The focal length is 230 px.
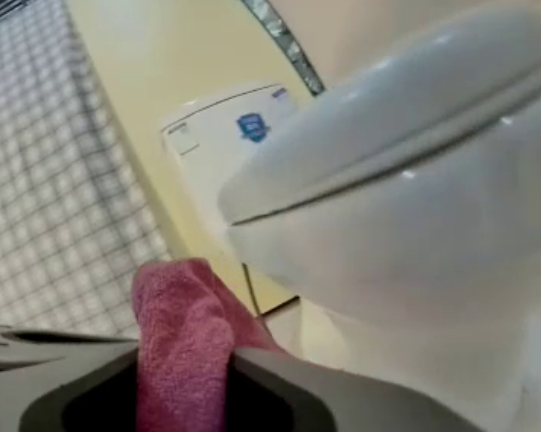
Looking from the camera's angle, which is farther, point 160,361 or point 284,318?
point 284,318

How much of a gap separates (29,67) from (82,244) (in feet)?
2.473

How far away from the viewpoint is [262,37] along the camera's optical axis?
0.775 m

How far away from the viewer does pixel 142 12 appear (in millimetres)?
631

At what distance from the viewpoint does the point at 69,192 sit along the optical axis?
20.42 inches

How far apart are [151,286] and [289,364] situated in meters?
0.066

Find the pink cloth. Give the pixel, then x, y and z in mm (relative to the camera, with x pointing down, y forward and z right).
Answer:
(178, 400), at (70, 67, -29)

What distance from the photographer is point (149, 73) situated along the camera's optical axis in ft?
2.060

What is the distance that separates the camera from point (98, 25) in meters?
0.572

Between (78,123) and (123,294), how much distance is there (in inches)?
22.85

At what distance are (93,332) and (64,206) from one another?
0.422 meters

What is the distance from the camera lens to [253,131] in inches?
18.28

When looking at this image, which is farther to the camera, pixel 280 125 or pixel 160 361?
pixel 280 125

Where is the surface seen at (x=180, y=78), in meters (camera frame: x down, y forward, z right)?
(-0.465, 0.661, -0.267)

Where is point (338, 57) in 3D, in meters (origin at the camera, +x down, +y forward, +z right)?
(-0.505, 0.707, 0.249)

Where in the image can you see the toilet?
(432,172)

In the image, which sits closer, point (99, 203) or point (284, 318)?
point (99, 203)

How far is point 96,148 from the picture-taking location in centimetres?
56.3

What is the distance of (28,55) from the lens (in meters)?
0.462
